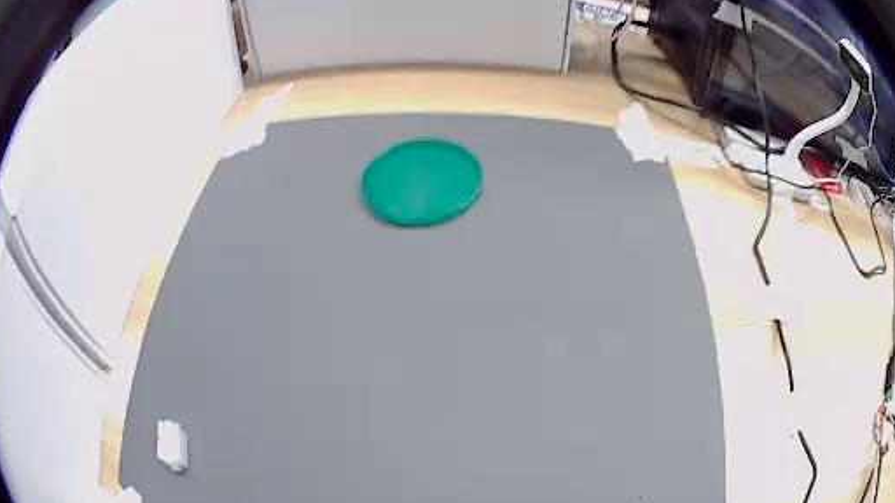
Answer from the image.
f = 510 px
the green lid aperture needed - 87 mm.
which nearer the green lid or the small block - The small block.
